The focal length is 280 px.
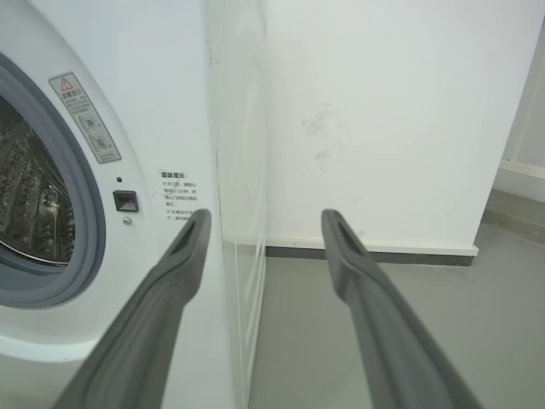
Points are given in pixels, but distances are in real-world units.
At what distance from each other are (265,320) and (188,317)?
496 mm

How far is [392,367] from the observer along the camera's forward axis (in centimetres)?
6.1

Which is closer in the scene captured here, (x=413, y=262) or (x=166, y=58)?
(x=166, y=58)

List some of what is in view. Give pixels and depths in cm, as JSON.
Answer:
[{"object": "scuffed white wall", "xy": [382, 113], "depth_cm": 79.4}, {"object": "warning sticker", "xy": [84, 116], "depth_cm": 24.0}]

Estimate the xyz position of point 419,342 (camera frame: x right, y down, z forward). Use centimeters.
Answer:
(3.2, 3.0, 6.2)

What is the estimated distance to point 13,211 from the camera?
0.57 m

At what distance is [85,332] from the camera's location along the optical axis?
0.37 meters

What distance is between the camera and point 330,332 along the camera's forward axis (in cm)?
72.7

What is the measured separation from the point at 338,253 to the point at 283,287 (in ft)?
2.71

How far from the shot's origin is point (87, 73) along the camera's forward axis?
0.21 m

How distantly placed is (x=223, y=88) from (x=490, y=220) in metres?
1.42

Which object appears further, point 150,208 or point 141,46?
point 150,208

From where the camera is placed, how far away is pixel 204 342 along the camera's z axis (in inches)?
12.87

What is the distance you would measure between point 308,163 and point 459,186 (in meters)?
0.46

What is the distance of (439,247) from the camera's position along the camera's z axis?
950 millimetres

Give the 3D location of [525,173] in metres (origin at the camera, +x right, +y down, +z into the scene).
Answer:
(1.128, -0.138, 1.247)

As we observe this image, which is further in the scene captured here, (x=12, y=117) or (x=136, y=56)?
(x=12, y=117)

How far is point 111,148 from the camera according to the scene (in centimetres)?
25.1
